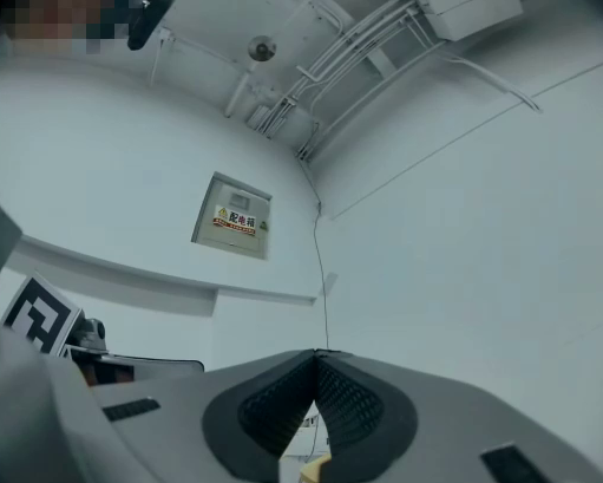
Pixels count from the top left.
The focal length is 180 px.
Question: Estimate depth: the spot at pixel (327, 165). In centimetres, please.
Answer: 171.9

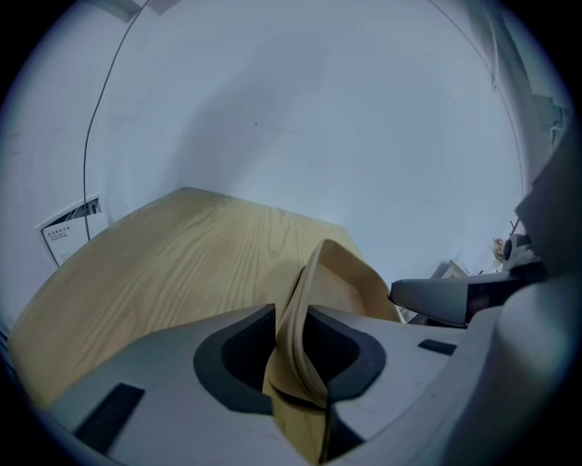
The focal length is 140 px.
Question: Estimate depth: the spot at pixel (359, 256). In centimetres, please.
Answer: 36.4

